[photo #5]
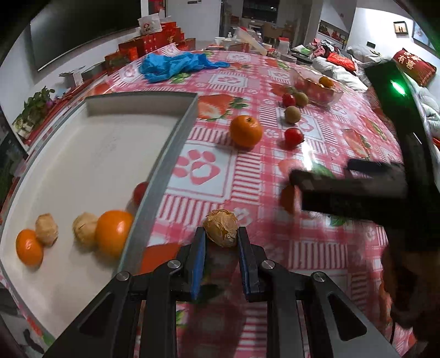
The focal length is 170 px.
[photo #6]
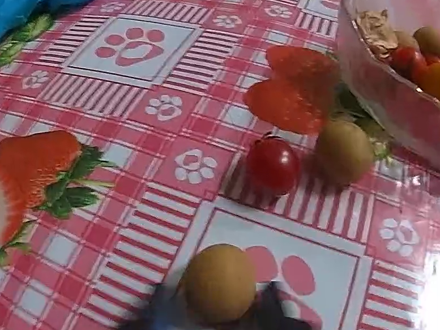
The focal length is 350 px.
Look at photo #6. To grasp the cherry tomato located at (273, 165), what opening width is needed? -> 0.02 metres
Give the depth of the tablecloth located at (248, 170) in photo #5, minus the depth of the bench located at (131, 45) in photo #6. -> -0.04 metres
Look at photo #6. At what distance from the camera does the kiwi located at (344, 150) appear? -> 0.14 metres
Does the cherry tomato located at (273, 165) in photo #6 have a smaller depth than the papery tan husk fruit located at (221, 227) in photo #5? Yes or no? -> No
